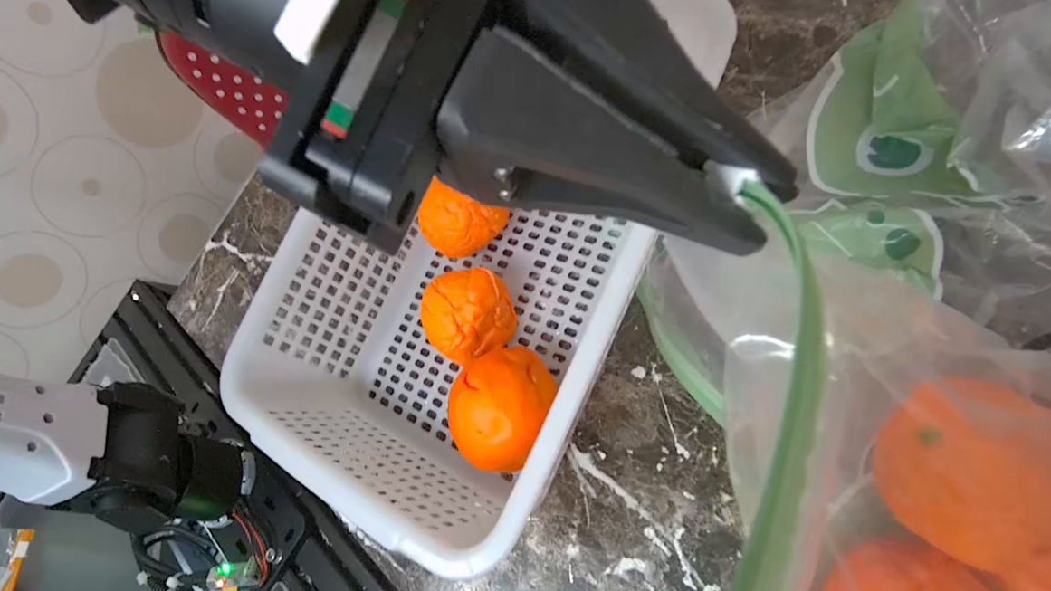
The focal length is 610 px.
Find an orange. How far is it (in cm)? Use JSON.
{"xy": [505, 389], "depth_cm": 36.7}
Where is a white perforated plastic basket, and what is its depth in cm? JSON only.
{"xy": [337, 382], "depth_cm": 49.3}
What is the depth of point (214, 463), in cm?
49.5
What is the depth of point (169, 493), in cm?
44.0
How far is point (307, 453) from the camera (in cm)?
38.1
